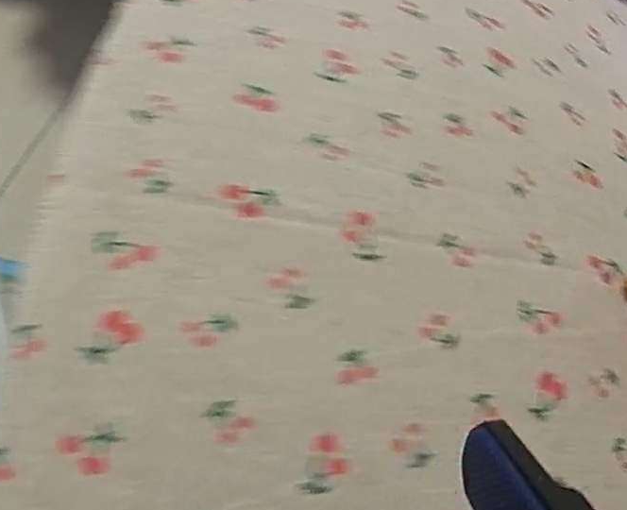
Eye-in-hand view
Say how far the spot at (309,403) is from the spot at (550,183).
(A) 268 mm
(B) 934 mm
(C) 500 mm
(D) 143 mm
Answer: D
Estimate depth: the spot at (309,403).
(A) 175 mm
(B) 48 mm
(C) 25 mm
(D) 92 mm
Answer: A
The spot at (246,418) from the spot at (277,490), distance?
(A) 42 mm
(B) 24 mm
Answer: B
Is the spot at (246,418) set back farther from the camera than the spot at (452,267)?
(A) No
(B) Yes
Answer: A
Estimate the distance between the camera and the spot at (145,330).
(A) 374 mm
(B) 173 mm
Answer: B
Between the spot at (595,381) and the spot at (145,330), how far is it?
(A) 334 mm
(B) 166 mm
Answer: B
